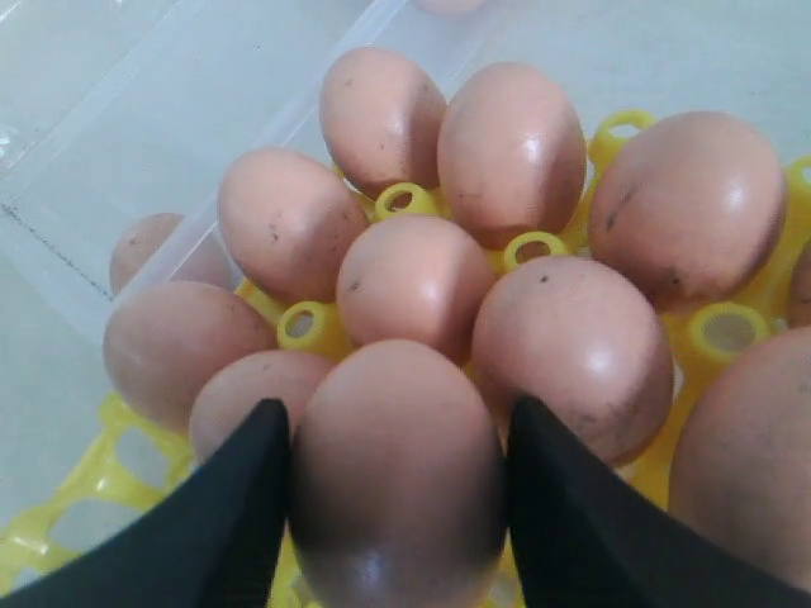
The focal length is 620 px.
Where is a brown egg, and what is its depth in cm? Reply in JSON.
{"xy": [398, 525], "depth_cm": 9.3}
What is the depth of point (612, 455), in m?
0.123
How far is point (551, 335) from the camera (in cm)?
12.0
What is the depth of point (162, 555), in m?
0.070
